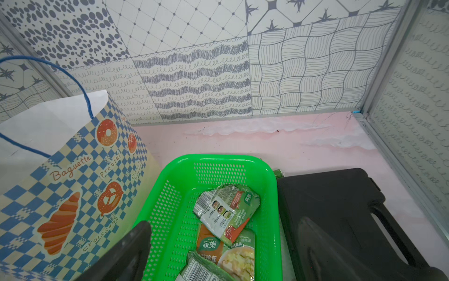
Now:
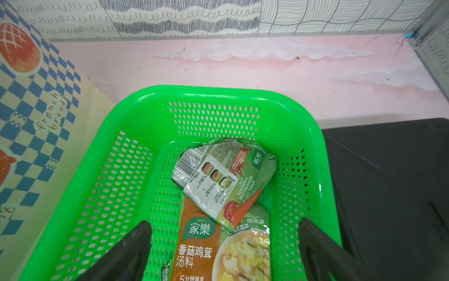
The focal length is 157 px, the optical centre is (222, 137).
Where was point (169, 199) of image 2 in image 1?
[190, 227]
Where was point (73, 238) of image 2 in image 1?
hidden
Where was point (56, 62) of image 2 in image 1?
[140, 145]
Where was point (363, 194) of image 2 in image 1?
[305, 214]
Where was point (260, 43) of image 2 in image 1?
[253, 122]
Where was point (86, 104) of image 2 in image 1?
[148, 166]
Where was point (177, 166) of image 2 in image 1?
[196, 203]
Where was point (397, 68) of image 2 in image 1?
[346, 135]
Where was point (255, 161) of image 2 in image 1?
[246, 200]
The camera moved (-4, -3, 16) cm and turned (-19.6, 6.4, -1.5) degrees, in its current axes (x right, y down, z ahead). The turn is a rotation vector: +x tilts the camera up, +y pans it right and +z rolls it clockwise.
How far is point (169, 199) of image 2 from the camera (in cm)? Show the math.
Match in image 1: (190, 227)
Lens distortion: small, but non-square pixels can throw off triangulation
Depth ≈ 24.4 cm
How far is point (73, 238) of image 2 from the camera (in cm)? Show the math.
Match in image 1: hidden, so can't triangulate
Depth ≈ 15.9 cm
